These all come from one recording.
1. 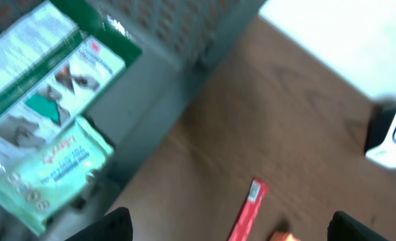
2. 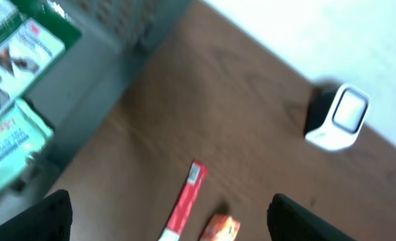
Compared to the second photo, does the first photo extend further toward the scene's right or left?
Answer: left
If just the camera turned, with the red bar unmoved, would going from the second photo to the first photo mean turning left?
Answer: yes
